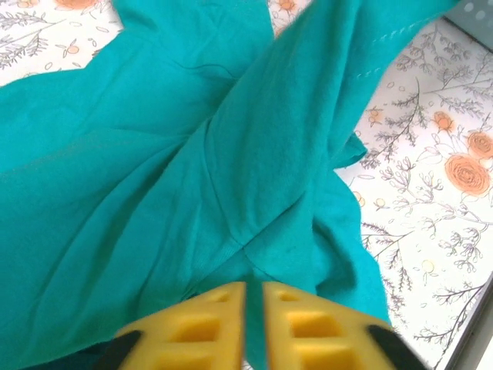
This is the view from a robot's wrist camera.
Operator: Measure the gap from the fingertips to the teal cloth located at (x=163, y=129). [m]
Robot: It measures 0.156 m.
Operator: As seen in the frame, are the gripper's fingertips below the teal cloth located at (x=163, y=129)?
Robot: Yes.
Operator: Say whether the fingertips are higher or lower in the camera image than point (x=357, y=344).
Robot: The fingertips are higher in the camera image.
